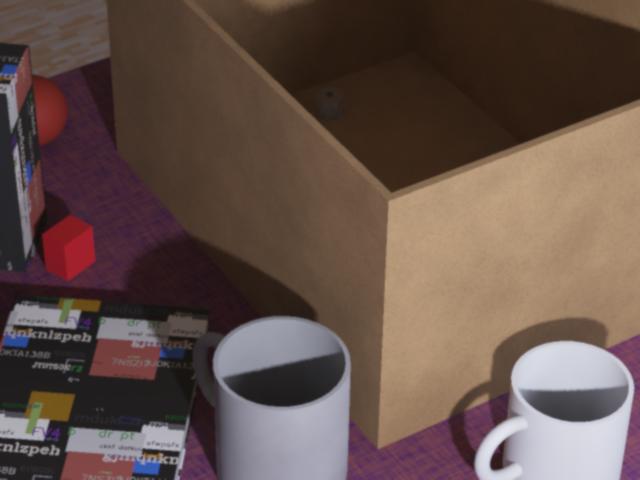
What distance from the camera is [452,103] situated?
1642mm

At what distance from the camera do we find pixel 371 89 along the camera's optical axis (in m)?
1.656

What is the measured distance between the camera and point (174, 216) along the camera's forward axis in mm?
1521

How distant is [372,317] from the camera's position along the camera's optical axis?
1263mm

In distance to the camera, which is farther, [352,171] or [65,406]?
[65,406]

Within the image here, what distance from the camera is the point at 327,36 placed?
1634 millimetres

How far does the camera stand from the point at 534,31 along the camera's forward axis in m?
1.523

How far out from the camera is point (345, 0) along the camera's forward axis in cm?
162.2

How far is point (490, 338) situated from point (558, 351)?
0.052 m

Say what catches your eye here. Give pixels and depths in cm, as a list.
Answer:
- block (68, 247): 144.3 cm

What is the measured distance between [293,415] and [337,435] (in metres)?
0.050

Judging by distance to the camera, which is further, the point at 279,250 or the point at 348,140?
the point at 348,140

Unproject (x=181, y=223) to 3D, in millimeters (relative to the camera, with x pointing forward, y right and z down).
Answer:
(1512, -110, -13)

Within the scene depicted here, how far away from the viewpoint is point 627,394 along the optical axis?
4.165 ft

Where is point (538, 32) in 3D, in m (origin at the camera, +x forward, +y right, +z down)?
(1.519, 0.174, -0.165)

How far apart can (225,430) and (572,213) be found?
277mm

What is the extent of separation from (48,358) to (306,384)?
193mm

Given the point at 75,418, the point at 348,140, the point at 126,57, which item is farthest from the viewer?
the point at 348,140
